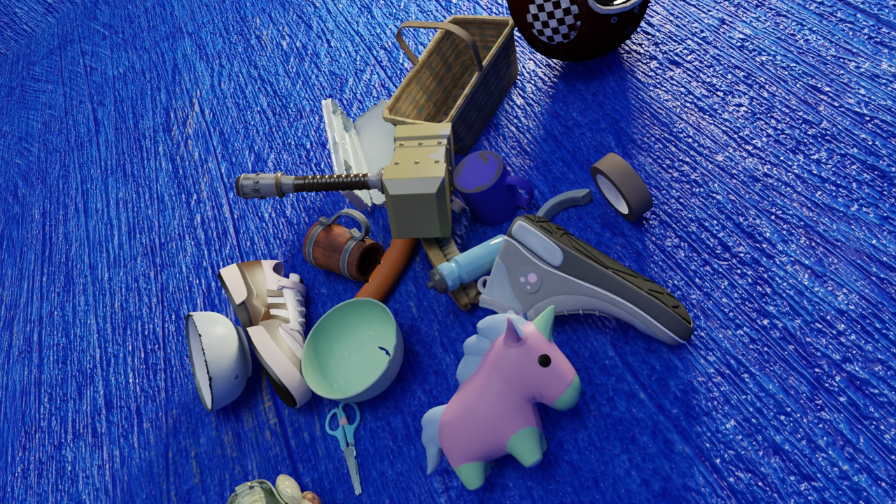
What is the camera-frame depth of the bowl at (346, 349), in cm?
89.8
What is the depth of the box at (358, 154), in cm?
110.1
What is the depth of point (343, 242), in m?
0.974
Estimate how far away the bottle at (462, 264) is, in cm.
87.4
